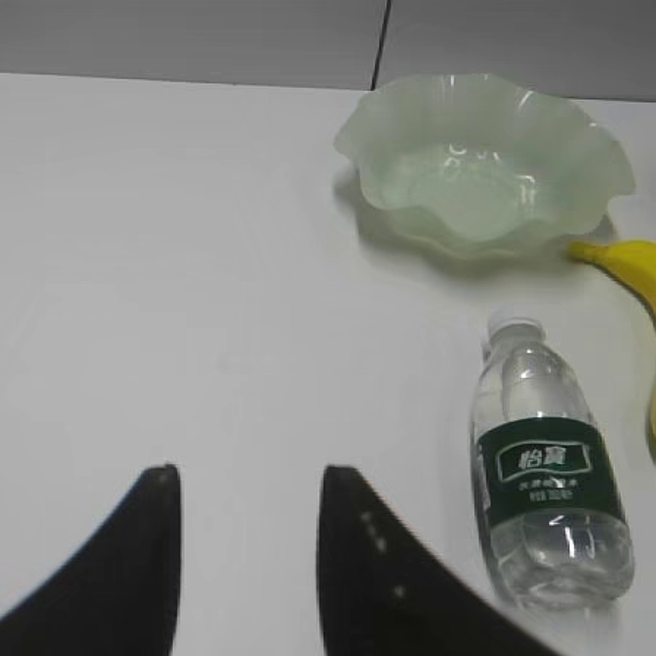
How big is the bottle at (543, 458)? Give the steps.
Actual size ≈ 16.9 cm
Edge pixels: (518, 316), (570, 606)
Size in the image = √((570 - 518)² + (606 - 316)²) = 295 px
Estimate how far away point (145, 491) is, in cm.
10.6
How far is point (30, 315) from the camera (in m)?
0.484
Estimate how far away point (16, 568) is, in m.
0.366
